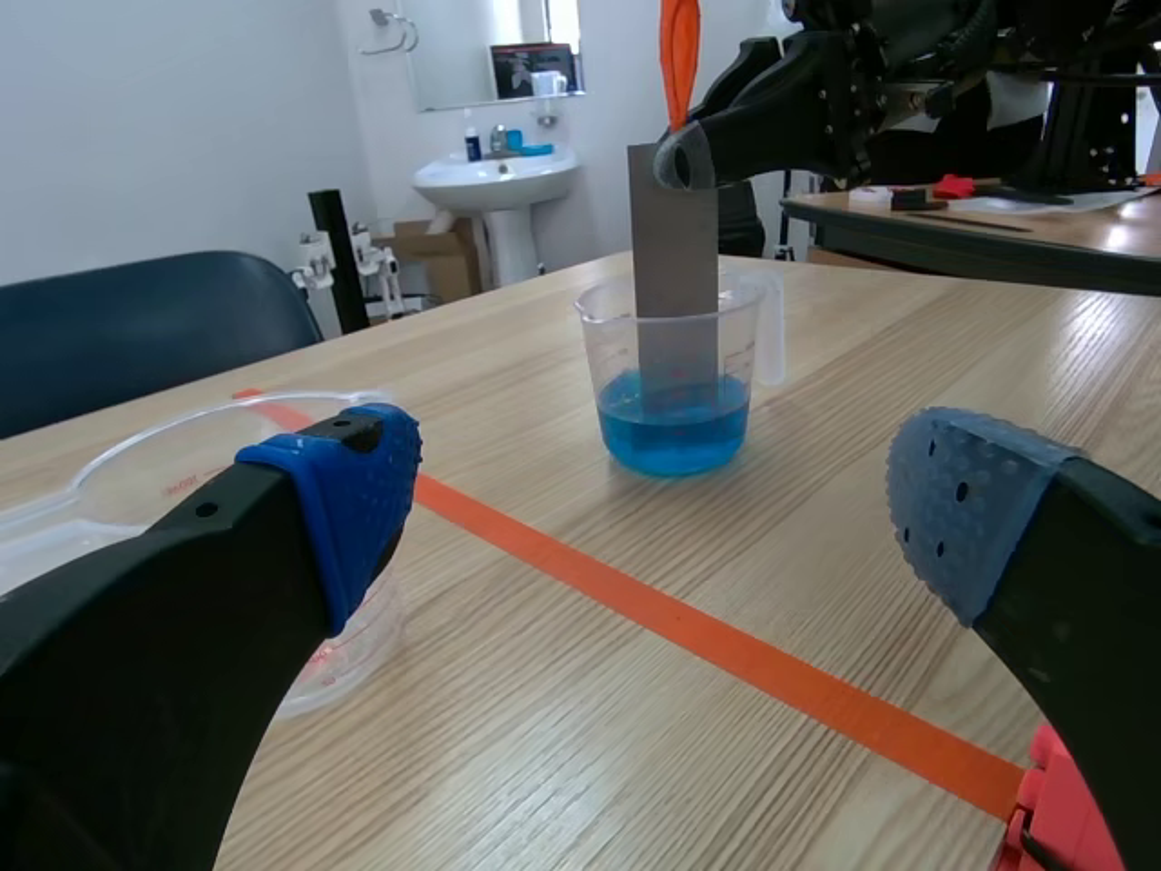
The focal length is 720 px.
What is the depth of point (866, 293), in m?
0.644
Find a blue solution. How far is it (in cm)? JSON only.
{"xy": [679, 434], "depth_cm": 34.8}
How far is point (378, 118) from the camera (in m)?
2.416
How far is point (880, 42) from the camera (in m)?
0.301
